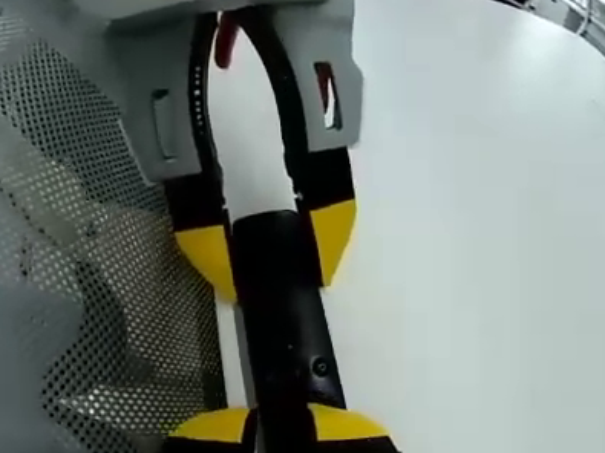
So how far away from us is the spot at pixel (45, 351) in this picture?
Its depth is about 12.9 centimeters.
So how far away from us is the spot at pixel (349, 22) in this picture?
Its depth is about 10.3 centimeters.
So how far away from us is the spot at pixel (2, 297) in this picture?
Its depth is about 12.0 centimeters.
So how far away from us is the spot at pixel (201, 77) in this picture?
Its depth is about 10.9 centimeters.
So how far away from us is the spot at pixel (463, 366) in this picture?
Its depth is about 14.1 centimeters.
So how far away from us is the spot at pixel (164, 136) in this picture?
Its depth is about 10.9 centimeters.
